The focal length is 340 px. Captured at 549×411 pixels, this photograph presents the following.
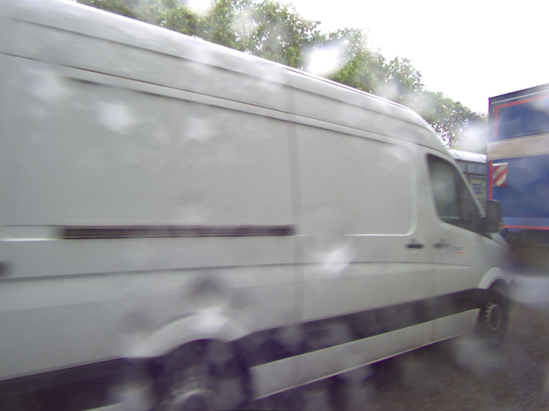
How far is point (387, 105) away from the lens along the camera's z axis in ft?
10.00

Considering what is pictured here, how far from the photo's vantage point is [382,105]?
10.0 feet

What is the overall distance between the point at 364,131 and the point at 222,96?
1.30 m

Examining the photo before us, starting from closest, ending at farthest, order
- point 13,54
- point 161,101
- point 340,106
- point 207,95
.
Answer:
point 13,54 < point 161,101 < point 207,95 < point 340,106

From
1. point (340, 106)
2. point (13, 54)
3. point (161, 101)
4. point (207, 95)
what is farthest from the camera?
point (340, 106)

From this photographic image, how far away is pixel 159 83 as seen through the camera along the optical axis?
1.87 meters

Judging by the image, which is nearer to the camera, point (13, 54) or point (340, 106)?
point (13, 54)

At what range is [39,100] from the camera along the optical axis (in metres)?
1.51

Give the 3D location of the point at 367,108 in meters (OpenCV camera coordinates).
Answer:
(0.78, -0.79, 2.91)

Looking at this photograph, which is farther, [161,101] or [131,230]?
[161,101]

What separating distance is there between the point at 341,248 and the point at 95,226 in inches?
66.7

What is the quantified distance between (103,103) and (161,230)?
0.70 m

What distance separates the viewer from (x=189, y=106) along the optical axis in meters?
1.95

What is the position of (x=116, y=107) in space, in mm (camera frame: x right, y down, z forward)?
(-837, -499, 1742)

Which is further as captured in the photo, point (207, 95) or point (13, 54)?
point (207, 95)

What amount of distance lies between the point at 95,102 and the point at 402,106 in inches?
102

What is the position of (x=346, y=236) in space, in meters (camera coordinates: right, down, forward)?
(0.54, 0.23, 2.59)

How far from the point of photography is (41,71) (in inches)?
61.2

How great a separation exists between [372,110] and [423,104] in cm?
52

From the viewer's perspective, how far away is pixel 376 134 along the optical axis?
2.93 metres

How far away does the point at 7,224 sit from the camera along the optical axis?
1347 mm

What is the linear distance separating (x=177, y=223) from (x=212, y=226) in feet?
0.65

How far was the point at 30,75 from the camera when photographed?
1531mm
